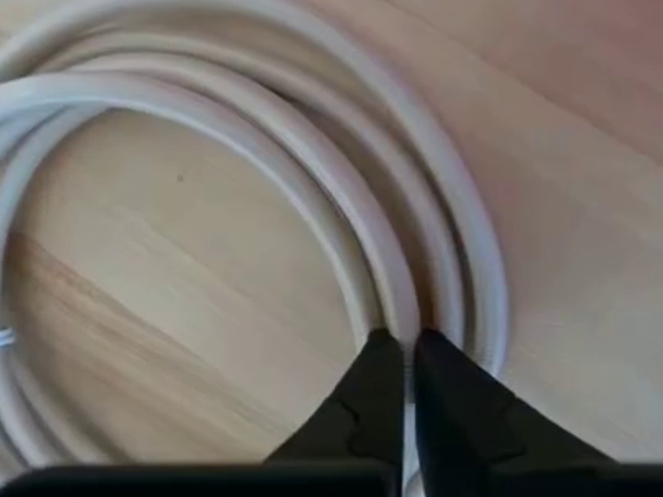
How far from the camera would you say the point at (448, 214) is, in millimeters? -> approximately 106 millimeters
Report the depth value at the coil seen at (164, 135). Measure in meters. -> approximately 0.122 meters
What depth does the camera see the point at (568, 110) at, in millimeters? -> approximately 93 millimeters
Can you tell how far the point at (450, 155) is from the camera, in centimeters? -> approximately 10.1 centimeters
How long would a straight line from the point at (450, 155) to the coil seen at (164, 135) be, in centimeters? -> approximately 6.4 centimeters
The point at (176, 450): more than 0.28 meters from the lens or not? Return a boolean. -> false
